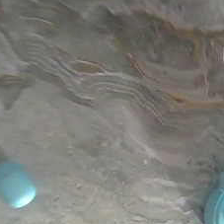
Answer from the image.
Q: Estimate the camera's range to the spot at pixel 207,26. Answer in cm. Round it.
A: 23
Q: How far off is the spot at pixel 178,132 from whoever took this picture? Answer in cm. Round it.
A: 22
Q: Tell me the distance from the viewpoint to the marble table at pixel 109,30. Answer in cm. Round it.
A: 21
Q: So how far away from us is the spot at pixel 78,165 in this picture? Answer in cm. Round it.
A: 20
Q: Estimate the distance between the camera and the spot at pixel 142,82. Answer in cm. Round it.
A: 21
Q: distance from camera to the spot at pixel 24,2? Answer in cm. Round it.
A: 19
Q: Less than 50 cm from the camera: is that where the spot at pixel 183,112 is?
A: Yes.
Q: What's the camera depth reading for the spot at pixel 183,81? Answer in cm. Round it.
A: 22
